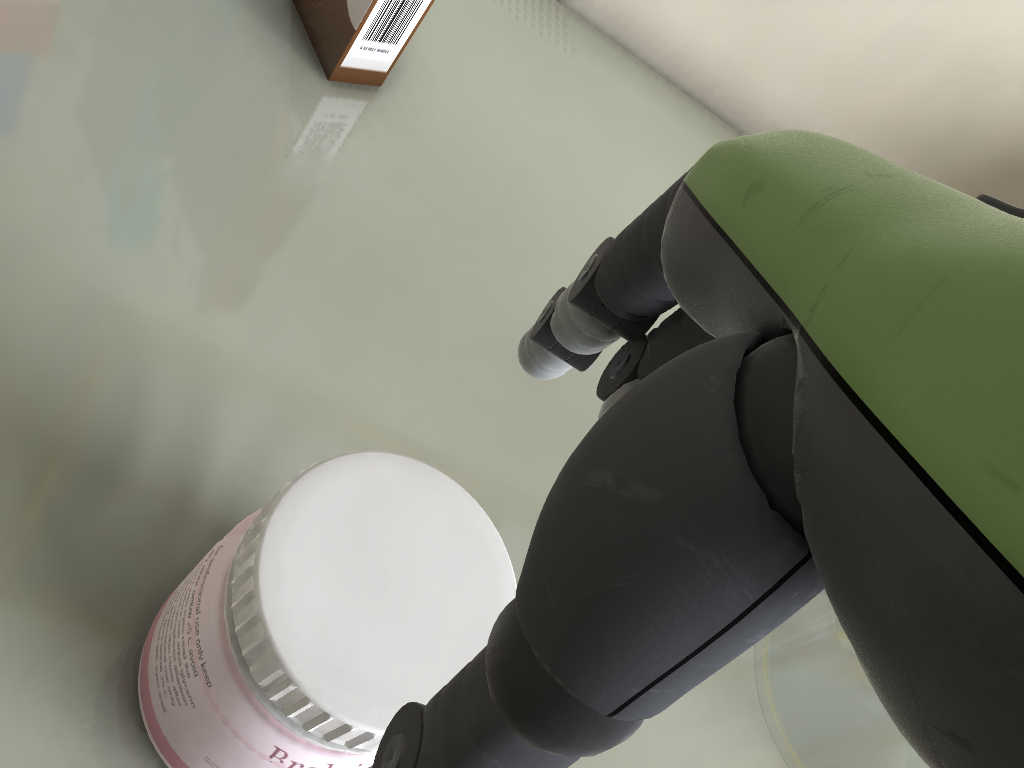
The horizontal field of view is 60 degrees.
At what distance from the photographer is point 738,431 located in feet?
0.292

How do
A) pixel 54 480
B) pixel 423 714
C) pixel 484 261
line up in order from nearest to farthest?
pixel 423 714
pixel 54 480
pixel 484 261

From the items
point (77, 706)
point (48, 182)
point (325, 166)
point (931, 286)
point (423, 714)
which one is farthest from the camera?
point (325, 166)

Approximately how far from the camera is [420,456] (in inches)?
13.34

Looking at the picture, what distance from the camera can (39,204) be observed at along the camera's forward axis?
301mm

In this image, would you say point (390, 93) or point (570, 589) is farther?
point (390, 93)

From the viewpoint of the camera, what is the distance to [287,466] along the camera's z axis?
0.305 metres

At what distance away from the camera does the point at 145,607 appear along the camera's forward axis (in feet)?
0.845

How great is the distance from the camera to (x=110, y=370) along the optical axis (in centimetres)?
28.7

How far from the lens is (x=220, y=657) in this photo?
201mm

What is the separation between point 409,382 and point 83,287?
4.74 inches

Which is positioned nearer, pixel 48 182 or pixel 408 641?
pixel 408 641

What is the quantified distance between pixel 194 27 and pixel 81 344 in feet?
0.558

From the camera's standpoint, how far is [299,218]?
0.363 m

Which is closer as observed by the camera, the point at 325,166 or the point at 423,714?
the point at 423,714

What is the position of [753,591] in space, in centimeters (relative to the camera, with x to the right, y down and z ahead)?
(2.4, 2.1, 9.1)

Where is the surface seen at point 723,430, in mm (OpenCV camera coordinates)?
(21, 5, 88)

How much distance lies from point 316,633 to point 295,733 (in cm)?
2.5

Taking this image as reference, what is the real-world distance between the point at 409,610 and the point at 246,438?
0.124 metres

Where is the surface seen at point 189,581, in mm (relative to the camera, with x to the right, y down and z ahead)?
(-81, 50, 225)

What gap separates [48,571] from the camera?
24.8cm

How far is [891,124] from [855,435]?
0.618 m

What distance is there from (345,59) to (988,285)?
38.1 cm
